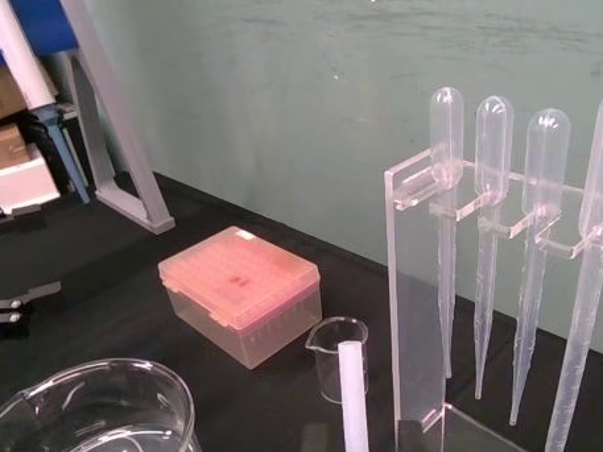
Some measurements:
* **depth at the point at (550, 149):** 0.17 metres
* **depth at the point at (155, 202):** 0.60 metres
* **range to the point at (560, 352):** 0.36 metres
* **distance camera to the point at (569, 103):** 0.56 metres
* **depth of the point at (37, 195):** 1.58 metres
